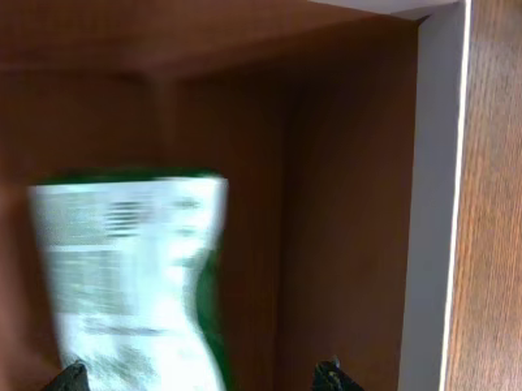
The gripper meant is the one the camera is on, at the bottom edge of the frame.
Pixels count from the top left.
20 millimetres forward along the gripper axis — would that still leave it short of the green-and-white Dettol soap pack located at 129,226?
Yes
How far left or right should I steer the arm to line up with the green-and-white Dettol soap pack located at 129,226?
The lateral shift required before the jaws line up with the green-and-white Dettol soap pack located at 129,226 is 2.2 centimetres to the left.
